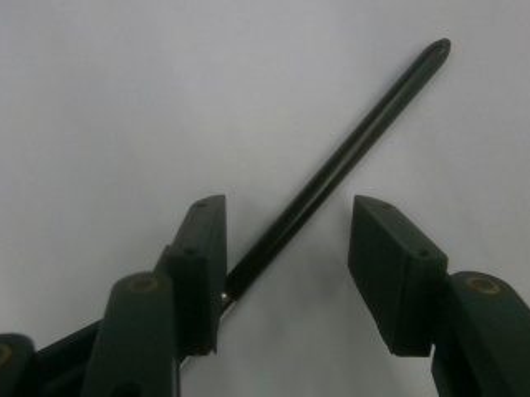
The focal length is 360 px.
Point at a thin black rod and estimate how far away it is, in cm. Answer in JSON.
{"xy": [355, 146], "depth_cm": 10.9}
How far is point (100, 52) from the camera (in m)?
0.115
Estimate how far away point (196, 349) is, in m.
0.072
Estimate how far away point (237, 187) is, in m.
0.112
